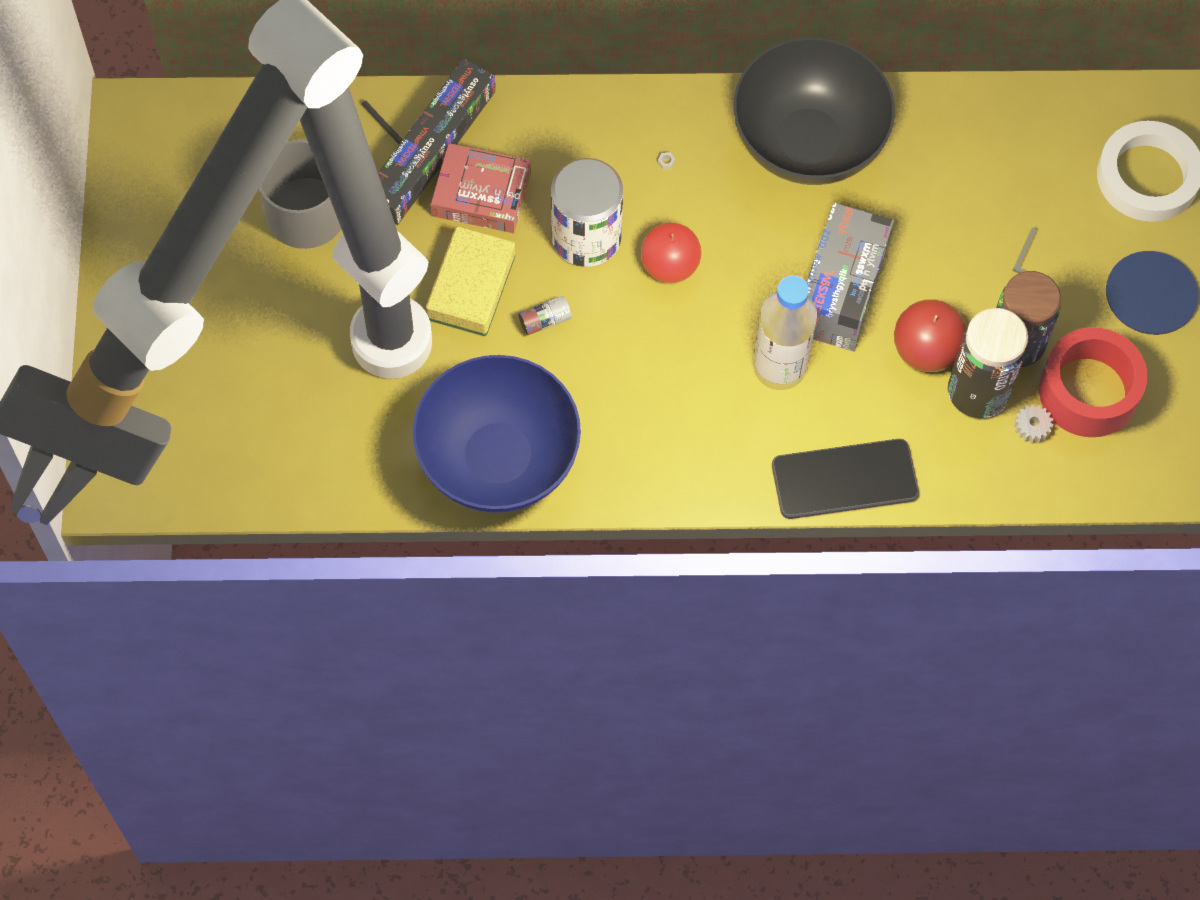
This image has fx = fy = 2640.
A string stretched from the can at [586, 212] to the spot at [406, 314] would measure 0.21 metres.
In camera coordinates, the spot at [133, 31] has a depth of 3.74 metres.
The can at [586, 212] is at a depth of 2.69 metres.
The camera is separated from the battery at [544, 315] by 2.74 metres.
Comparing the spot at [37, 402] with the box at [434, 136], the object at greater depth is the box at [434, 136].
